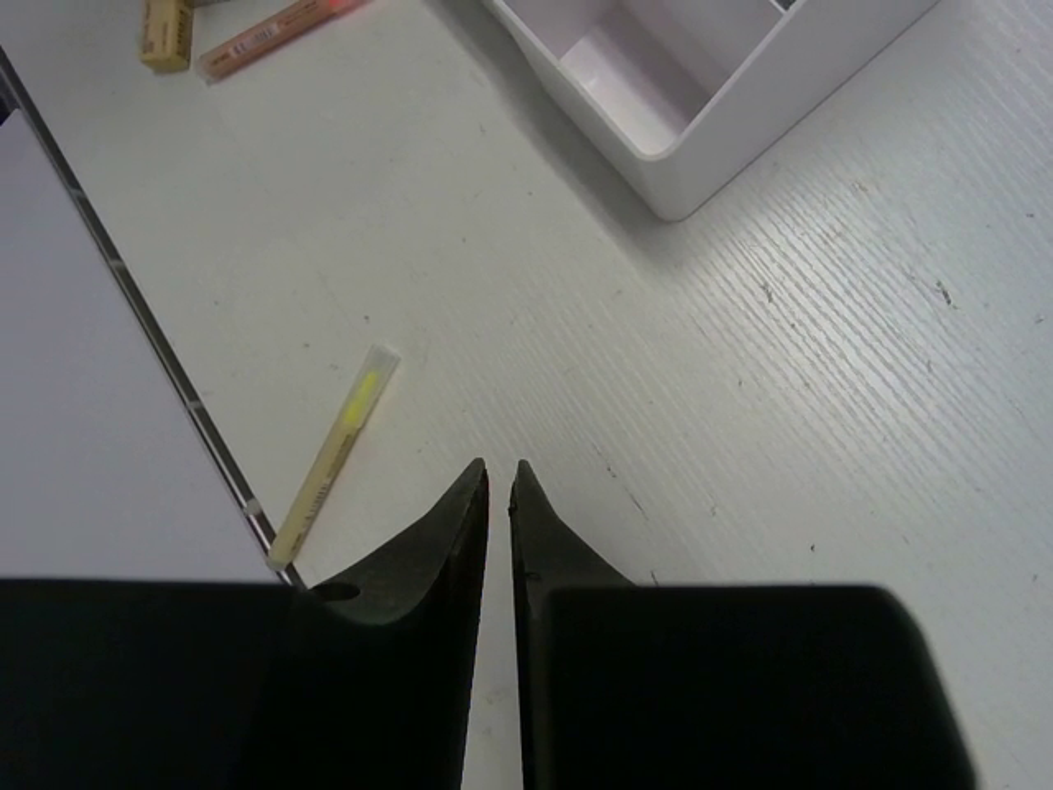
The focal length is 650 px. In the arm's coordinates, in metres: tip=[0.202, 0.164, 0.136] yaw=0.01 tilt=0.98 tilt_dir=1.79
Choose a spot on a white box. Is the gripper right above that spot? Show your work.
White box: at (681, 89)
Where the gripper would land: (599, 463)
Error right in the picture: about 0.036 m
Error up in the picture: about 0.153 m
Picture right, in the arm's axes = (cos(yaw), sin(yaw)) = (cos(0.01), sin(0.01)) = (1.000, 0.010)
Picture up, in the arm's axes = (-sin(yaw), cos(yaw)) = (-0.010, 1.000)
Move = error right * picture right + error up * picture up = 0.036 * (1.000, 0.010) + 0.153 * (-0.010, 1.000) = (0.034, 0.153) m
Goal = tip + move = (0.202, 0.164) + (0.034, 0.153) = (0.236, 0.317) m
Length of the move = sqrt(0.034^2 + 0.153^2) = 0.157 m
Lined up (within 0.02 m)? 0.157 >= 0.02, so no
